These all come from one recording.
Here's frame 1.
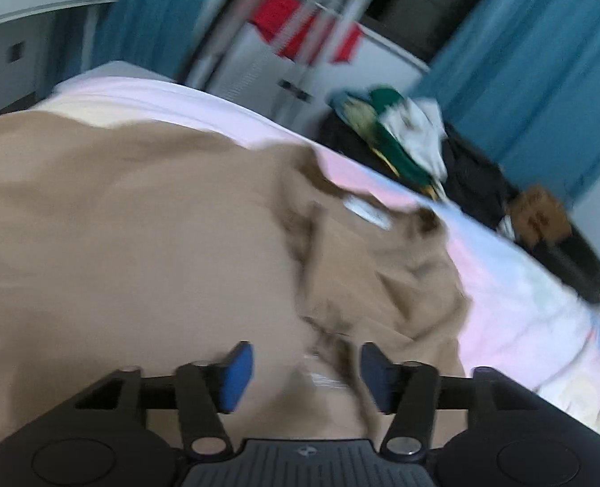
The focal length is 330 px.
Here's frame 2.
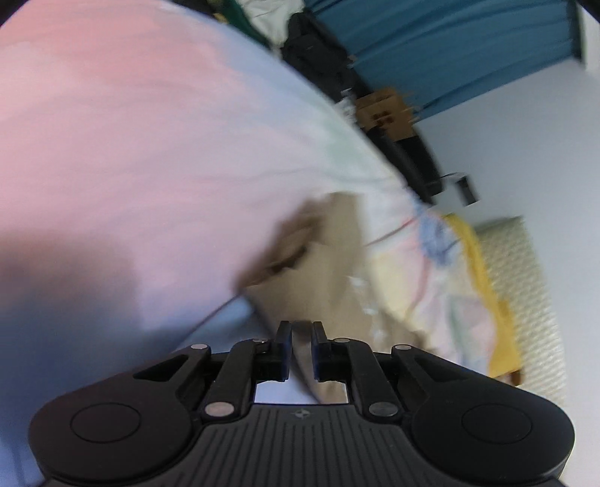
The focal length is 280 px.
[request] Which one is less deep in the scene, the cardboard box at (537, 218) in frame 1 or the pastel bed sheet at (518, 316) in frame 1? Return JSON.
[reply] {"result": "pastel bed sheet"}
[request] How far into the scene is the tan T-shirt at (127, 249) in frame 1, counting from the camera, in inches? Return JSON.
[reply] {"result_in": 7.9}
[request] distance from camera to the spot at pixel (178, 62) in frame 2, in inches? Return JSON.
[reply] {"result_in": 9.5}
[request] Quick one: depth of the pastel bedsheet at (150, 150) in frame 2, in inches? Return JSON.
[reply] {"result_in": 7.5}
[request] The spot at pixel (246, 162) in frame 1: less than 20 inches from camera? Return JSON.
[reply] {"result": true}
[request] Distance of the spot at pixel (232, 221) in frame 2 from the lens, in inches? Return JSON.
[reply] {"result_in": 9.5}
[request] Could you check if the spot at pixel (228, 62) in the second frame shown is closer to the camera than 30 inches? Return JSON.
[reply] {"result": true}
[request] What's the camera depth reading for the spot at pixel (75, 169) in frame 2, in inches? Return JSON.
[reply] {"result_in": 5.3}
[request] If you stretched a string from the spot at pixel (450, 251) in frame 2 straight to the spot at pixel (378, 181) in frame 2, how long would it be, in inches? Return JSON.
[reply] {"result_in": 19.8}
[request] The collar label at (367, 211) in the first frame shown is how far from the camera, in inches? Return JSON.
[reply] {"result_in": 14.6}
